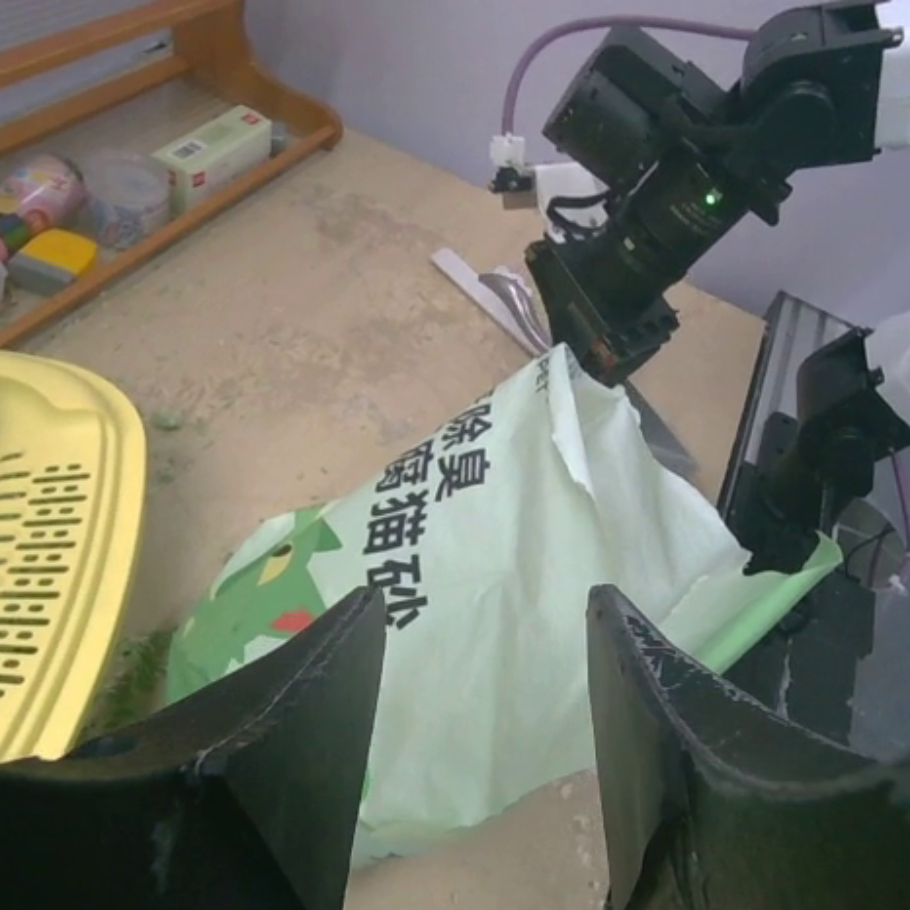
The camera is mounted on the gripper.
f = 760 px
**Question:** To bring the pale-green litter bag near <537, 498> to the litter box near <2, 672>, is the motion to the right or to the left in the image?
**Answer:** left

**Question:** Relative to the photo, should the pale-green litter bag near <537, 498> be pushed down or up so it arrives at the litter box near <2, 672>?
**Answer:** down

